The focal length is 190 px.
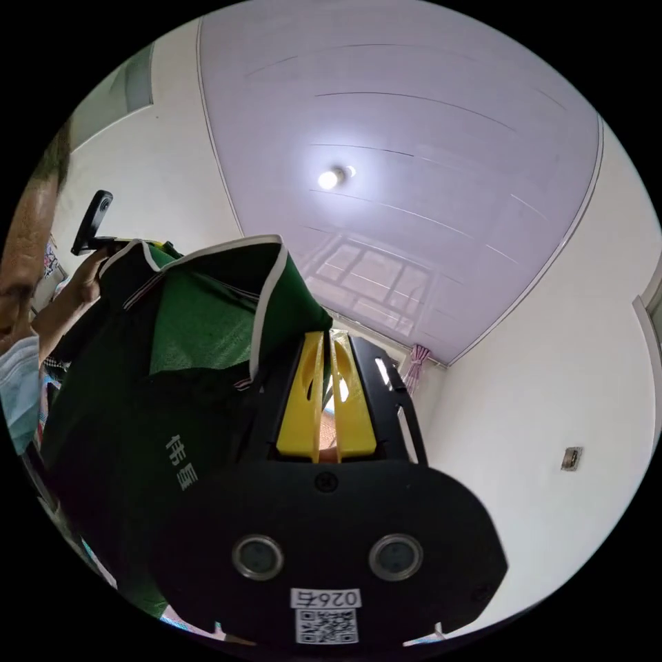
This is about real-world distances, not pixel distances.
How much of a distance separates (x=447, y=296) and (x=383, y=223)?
0.975 m

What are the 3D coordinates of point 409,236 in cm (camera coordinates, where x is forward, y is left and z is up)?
(158.1, -72.9, 91.0)

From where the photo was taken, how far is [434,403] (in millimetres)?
2379

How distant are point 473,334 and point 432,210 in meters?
1.421

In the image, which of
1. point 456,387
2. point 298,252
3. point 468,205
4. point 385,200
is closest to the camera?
point 468,205

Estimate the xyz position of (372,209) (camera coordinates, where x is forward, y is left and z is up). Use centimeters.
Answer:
(157.4, -39.5, 117.7)

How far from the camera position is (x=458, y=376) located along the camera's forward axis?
2.067 metres

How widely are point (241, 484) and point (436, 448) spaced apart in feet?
7.709

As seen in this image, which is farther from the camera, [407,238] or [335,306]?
[335,306]

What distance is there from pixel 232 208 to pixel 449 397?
4300mm

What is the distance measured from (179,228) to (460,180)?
11.059 feet

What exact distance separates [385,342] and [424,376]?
2.644 feet

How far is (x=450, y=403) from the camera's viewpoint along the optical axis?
193.3 cm

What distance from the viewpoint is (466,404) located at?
1589 mm

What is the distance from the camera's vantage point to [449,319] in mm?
1979

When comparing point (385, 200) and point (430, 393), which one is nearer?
point (385, 200)

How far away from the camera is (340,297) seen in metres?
3.026

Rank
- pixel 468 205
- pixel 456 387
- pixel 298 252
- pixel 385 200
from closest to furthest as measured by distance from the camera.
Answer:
pixel 468 205 < pixel 385 200 < pixel 456 387 < pixel 298 252

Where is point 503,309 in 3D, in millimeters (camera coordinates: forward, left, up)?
(1410, -1648, 243)

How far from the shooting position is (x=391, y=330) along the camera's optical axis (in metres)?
2.868

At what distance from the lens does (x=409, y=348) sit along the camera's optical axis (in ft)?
9.538

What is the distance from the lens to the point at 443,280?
169.3 cm

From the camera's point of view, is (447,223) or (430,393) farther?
(430,393)
